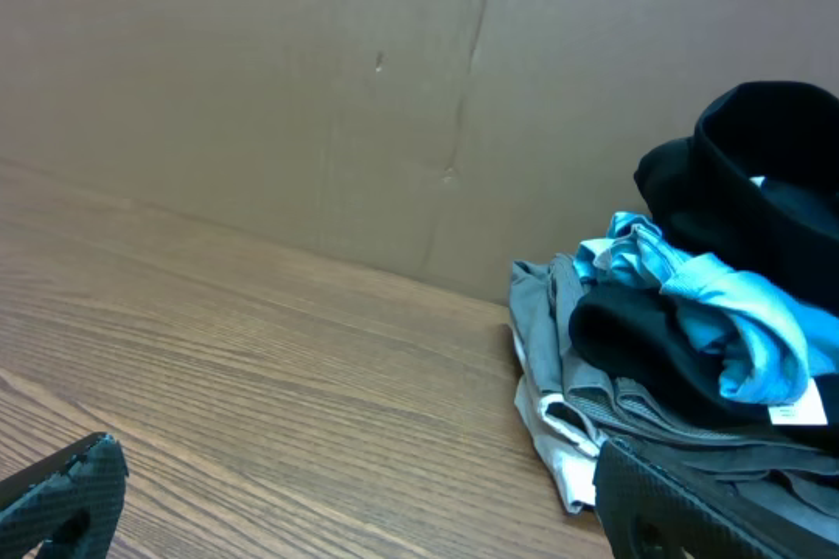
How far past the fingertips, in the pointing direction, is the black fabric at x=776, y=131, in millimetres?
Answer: 274 millimetres.
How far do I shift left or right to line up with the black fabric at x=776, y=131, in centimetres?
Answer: 27.6 centimetres right.
